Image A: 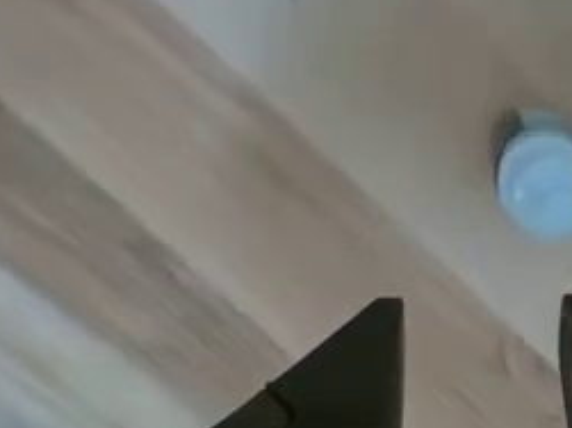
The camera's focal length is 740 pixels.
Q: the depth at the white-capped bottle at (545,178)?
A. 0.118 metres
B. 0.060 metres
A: A
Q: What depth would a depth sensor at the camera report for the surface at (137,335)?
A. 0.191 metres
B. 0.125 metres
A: A
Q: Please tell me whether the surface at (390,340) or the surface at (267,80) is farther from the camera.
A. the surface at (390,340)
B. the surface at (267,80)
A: B
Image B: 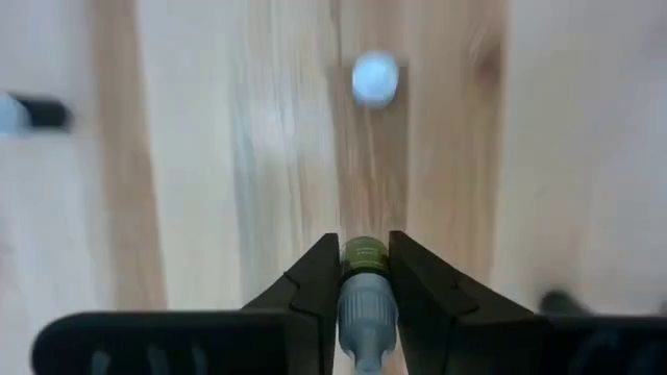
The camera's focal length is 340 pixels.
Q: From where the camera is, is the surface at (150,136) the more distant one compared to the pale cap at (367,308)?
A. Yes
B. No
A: A
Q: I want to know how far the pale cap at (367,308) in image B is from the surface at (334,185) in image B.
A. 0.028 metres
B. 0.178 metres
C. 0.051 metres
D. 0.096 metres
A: D
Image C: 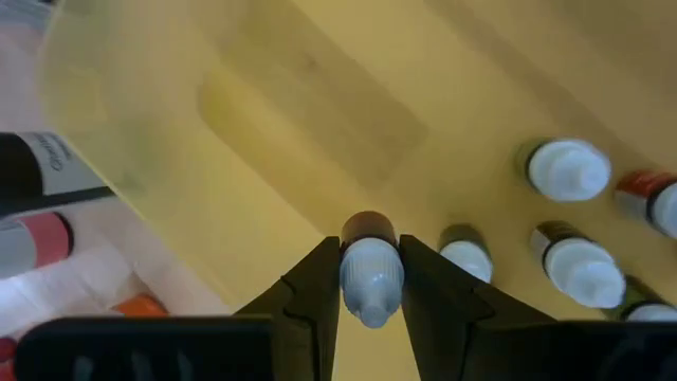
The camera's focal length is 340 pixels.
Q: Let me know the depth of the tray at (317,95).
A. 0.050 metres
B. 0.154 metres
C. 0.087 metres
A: B
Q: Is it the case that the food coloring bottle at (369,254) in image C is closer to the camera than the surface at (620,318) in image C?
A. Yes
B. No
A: A
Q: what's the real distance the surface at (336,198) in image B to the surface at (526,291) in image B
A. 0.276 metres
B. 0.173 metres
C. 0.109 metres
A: C
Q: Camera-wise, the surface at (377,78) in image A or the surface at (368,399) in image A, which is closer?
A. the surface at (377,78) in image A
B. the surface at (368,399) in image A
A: B
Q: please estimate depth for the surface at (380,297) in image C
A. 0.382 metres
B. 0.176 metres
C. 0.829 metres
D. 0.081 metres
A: D
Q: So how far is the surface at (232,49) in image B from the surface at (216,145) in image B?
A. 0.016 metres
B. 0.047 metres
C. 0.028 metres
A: B
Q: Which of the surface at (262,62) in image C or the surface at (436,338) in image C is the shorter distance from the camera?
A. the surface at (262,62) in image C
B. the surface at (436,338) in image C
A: B
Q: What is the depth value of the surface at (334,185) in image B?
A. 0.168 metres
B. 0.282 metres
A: A
